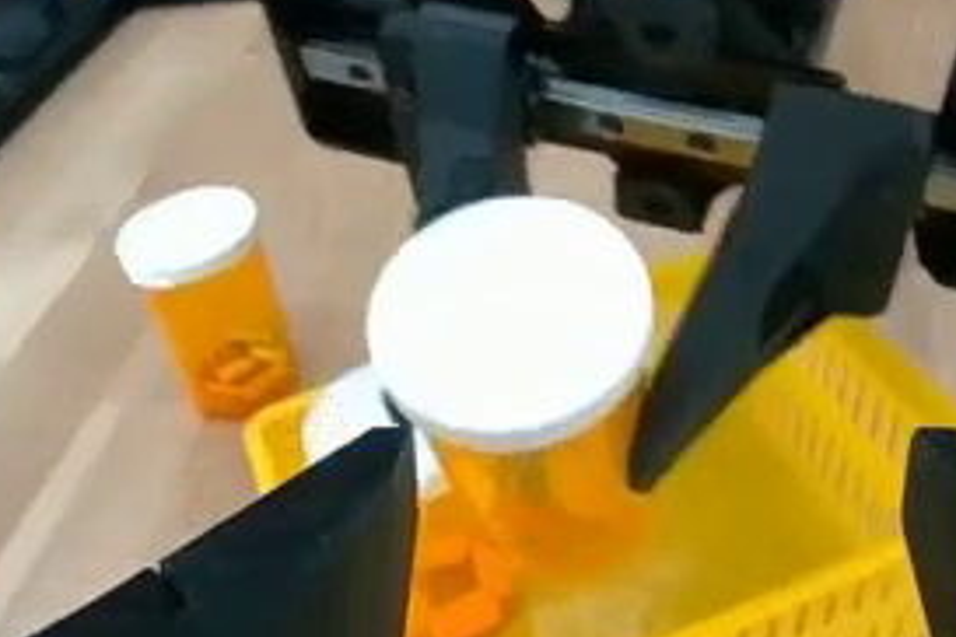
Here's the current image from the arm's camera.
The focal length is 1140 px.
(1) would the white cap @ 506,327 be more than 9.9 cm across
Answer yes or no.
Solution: No
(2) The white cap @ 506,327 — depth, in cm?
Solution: Approx. 16.8 cm
